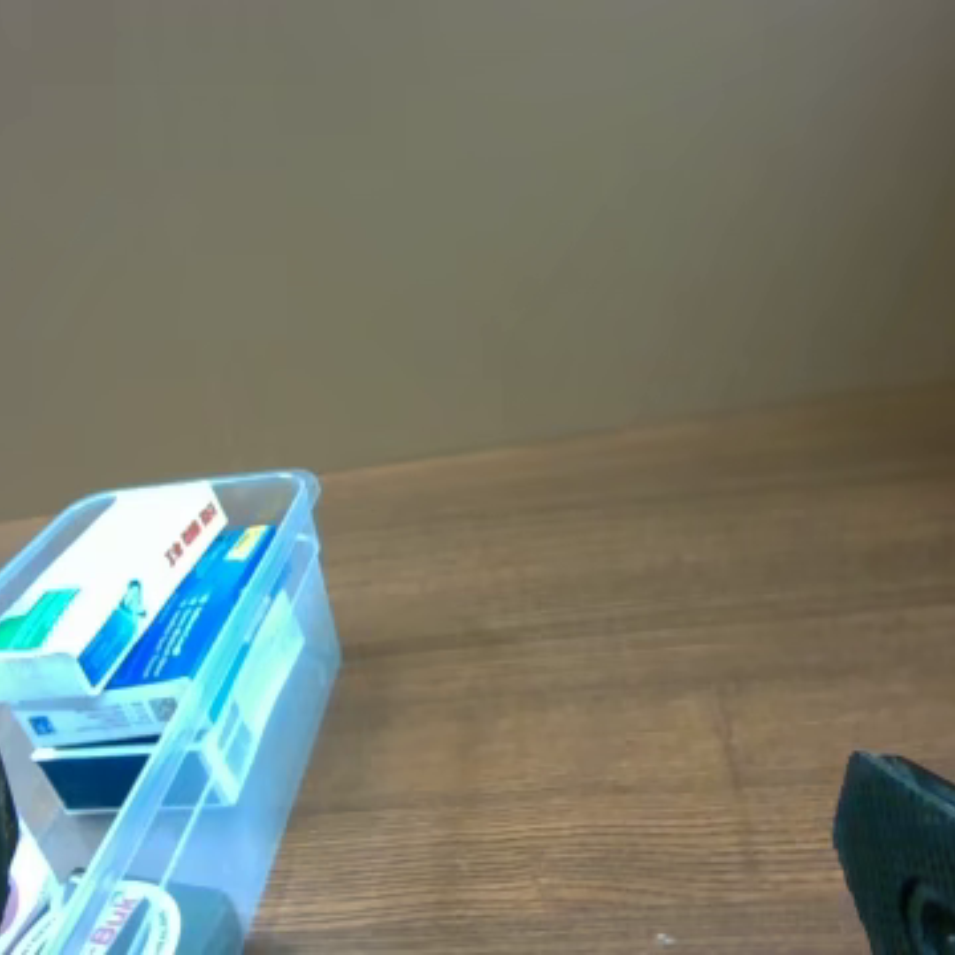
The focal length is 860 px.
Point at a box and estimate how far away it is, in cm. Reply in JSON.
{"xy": [51, 648], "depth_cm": 30.5}
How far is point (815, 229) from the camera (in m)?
0.551
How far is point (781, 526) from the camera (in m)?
0.470
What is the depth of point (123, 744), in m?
0.336
